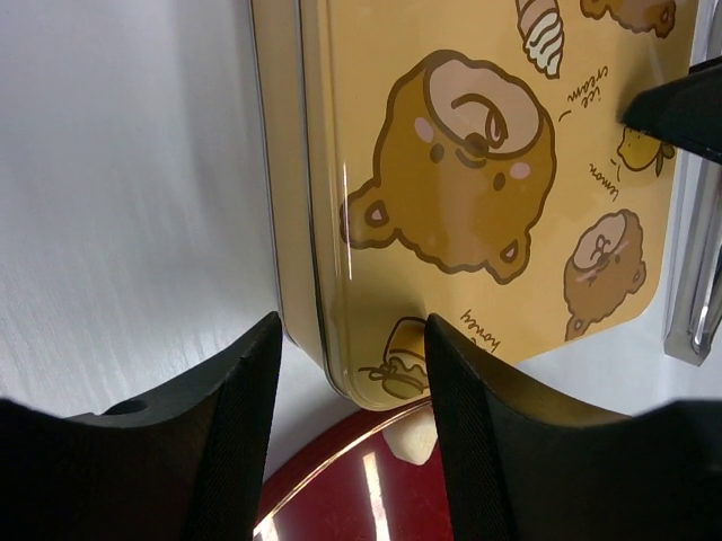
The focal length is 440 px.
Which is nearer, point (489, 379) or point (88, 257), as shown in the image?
point (489, 379)

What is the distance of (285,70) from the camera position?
135 mm

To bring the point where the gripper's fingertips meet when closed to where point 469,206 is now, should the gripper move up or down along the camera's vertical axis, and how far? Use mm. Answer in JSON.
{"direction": "up", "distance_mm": 40}

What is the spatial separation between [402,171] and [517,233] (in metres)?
0.056

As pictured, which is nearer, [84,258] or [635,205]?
[84,258]

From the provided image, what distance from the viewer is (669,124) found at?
0.544 feet

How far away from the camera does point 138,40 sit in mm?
144

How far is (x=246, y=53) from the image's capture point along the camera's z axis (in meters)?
0.161

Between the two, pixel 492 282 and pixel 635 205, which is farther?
pixel 635 205

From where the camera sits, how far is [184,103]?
15.4 centimetres

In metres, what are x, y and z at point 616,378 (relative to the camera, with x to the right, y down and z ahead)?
(0.194, 0.080, 0.335)

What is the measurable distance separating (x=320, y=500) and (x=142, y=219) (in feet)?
0.515

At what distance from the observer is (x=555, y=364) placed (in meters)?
0.293

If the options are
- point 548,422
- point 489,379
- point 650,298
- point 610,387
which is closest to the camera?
point 548,422

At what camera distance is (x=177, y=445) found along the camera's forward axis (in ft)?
0.206

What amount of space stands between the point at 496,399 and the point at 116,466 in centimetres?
6.0

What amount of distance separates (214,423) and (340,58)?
3.73 inches

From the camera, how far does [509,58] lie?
0.471 ft

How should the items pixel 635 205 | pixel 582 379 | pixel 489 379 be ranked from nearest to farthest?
pixel 489 379 < pixel 635 205 < pixel 582 379

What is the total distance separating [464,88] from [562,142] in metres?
0.051

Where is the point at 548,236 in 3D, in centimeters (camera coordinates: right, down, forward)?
(7.2, -1.4, 17.1)

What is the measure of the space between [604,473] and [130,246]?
0.156 m

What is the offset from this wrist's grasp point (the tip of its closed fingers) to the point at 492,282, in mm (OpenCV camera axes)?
(51, -15, 12)

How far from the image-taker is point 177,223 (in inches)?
6.37

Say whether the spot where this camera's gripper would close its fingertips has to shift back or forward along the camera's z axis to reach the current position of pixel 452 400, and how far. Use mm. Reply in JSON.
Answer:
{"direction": "back", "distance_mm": 43}

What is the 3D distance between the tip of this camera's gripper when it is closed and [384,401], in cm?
2.8

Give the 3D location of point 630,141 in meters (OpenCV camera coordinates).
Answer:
(0.112, -0.055, 0.183)
